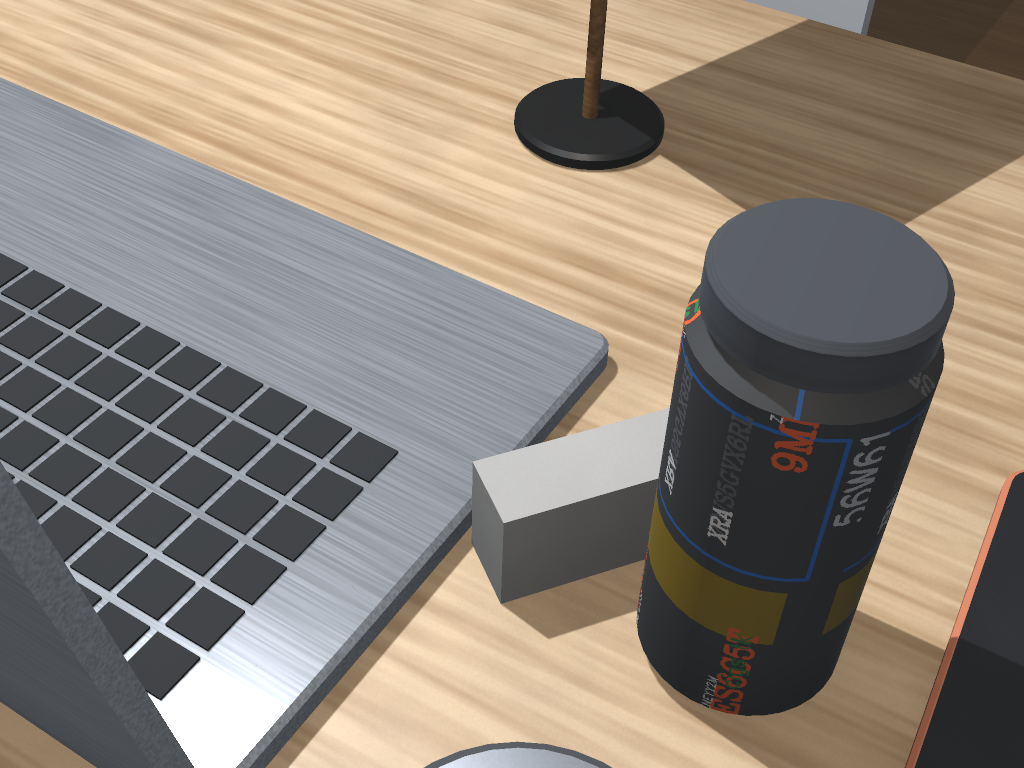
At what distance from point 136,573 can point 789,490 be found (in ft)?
0.651

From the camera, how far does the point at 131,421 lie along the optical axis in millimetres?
423

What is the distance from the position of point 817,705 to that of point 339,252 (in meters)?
0.245

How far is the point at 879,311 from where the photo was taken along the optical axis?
0.273m

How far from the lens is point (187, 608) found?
0.370m

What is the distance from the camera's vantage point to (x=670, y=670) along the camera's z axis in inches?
14.17

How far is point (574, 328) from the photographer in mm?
465

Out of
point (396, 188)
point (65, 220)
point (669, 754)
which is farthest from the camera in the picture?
point (396, 188)

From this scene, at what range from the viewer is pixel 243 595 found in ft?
1.226

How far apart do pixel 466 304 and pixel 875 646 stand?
18.9 centimetres

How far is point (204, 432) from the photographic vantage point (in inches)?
16.55

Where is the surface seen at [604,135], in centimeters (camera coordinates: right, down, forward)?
(4.1, -11.0, 56.4)

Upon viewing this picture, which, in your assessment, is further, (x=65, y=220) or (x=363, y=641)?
(x=65, y=220)

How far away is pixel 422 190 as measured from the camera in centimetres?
54.4

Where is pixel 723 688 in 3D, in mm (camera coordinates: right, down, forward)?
(58, 84, 350)

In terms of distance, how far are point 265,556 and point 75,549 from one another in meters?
0.057

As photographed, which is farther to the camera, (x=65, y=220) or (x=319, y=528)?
(x=65, y=220)
